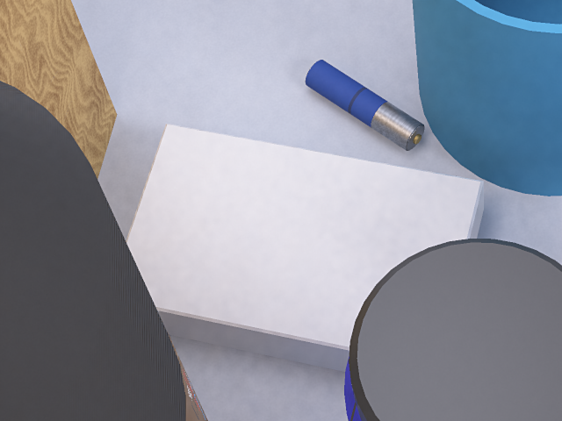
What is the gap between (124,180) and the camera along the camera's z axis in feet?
1.816

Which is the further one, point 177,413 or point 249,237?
point 249,237

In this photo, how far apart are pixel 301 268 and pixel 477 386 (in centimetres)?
16.6

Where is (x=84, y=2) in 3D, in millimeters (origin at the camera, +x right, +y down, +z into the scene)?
(-71, -76, 589)

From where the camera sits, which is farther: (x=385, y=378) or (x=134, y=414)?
(x=385, y=378)

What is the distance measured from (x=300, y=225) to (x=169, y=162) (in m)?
0.050

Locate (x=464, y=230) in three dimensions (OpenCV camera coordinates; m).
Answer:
(0.057, 0.006, 0.507)

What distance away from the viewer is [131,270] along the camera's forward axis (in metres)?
0.299

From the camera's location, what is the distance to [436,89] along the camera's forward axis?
1.692 ft

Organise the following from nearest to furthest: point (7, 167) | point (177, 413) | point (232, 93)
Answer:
point (7, 167)
point (177, 413)
point (232, 93)

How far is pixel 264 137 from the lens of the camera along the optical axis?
55.5 centimetres

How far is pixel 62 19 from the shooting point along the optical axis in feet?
1.638

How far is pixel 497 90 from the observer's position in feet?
1.585

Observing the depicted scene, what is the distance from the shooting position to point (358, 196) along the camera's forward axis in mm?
517

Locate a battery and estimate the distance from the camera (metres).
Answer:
(364,104), 0.544 metres

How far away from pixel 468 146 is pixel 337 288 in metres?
0.066

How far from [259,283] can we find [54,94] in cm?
8.6

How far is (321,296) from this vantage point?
0.502 m
